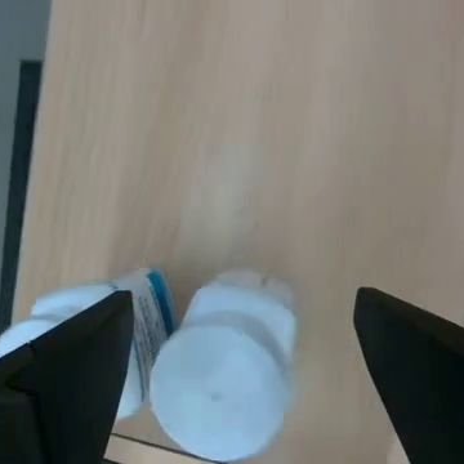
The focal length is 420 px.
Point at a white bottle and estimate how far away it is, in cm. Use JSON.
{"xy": [222, 371], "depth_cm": 11.5}
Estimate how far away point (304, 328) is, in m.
0.19
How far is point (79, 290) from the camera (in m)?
0.15
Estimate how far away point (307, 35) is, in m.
0.18
